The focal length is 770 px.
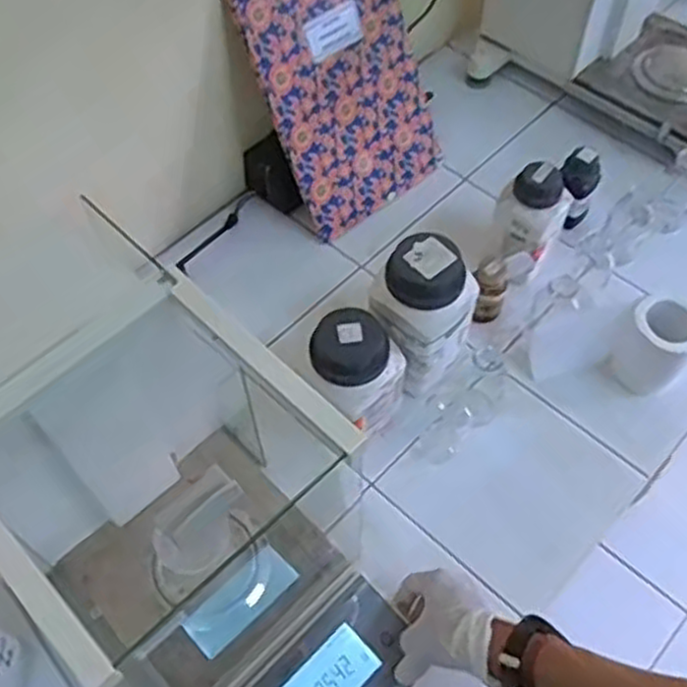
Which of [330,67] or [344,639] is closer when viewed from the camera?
[344,639]

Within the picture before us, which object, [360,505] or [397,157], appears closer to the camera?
[360,505]

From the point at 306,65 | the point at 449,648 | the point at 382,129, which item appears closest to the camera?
the point at 449,648

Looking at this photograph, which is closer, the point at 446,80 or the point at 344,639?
the point at 344,639

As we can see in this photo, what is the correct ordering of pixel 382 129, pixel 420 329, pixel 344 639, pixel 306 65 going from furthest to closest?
pixel 382 129
pixel 306 65
pixel 420 329
pixel 344 639

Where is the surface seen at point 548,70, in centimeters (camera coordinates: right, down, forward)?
(28.3, -37.7, 106.3)

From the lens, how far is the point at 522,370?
846mm

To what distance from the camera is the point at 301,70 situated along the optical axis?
861mm

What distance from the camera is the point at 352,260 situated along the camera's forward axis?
0.954 metres

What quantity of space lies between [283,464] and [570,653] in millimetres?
335

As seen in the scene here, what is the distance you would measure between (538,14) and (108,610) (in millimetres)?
886

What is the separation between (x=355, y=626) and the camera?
0.669 m

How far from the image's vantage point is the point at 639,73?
103.4 centimetres

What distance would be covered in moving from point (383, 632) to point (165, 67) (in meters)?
0.633

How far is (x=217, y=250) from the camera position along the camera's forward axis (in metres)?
0.941

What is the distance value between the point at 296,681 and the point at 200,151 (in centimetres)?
58.6

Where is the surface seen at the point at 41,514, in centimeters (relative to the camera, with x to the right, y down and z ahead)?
(-26.5, 15.0, 66.7)

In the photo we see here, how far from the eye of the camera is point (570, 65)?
40.38 inches

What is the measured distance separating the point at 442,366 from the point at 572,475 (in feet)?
0.607

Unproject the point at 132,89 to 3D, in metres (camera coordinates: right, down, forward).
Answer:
(-0.236, -0.282, 0.849)

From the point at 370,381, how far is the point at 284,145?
32.0 cm

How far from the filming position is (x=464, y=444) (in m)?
0.801

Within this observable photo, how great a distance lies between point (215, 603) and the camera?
68.8cm
